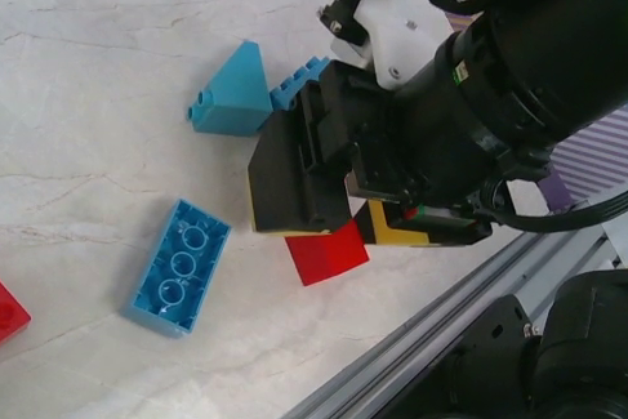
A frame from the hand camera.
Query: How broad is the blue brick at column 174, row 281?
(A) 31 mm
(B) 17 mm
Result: A
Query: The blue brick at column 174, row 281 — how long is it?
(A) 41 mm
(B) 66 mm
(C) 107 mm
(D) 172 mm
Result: B
